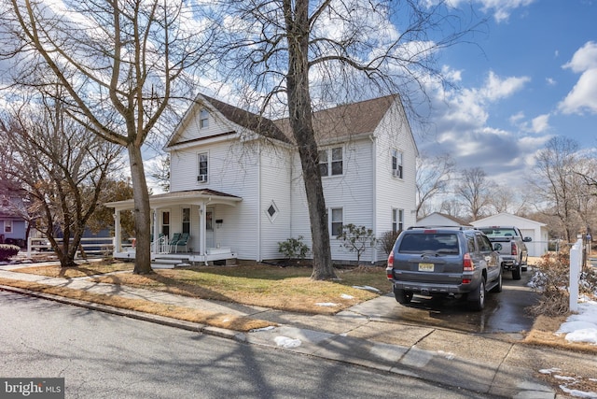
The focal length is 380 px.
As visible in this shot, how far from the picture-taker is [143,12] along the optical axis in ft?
41.1

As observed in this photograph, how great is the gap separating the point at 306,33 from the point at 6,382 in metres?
9.24

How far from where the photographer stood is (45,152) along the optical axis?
49.1 feet

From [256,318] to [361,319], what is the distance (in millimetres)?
2076

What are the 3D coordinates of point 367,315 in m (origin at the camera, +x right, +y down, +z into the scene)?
(1.43, 2.41, 7.82)

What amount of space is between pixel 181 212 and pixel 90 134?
593 centimetres

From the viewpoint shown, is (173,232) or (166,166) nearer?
(173,232)

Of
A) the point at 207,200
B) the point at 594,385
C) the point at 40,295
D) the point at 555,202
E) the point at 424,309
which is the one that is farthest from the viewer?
the point at 555,202

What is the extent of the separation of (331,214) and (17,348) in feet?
47.4

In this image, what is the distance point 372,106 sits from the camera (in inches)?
762

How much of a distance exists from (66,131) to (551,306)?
20.9 metres

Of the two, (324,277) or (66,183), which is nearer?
(324,277)

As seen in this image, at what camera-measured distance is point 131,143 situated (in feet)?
44.1

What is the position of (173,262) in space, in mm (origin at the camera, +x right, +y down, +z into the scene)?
(-5721, 2850, 17109)

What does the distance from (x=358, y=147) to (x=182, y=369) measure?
14.6 meters

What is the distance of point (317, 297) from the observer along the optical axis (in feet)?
30.6

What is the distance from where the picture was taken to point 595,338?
573 centimetres

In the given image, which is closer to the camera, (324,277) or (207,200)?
(324,277)

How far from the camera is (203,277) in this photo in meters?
13.1

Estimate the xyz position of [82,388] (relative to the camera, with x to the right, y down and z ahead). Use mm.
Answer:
(-2432, 2122, 4227)

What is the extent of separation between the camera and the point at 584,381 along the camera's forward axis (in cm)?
439

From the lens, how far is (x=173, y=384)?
171 inches

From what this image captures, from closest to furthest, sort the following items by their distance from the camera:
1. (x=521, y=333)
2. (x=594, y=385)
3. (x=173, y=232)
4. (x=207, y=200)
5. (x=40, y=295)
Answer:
(x=594, y=385) < (x=521, y=333) < (x=40, y=295) < (x=207, y=200) < (x=173, y=232)
